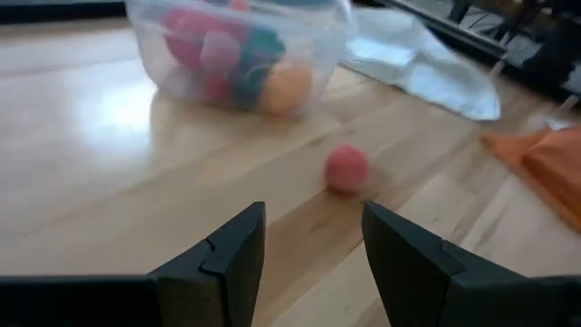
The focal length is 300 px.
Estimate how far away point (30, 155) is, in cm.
17.8
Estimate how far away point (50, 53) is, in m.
0.261
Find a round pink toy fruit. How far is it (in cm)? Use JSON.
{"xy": [348, 162], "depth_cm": 20.3}
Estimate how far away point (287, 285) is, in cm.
15.4
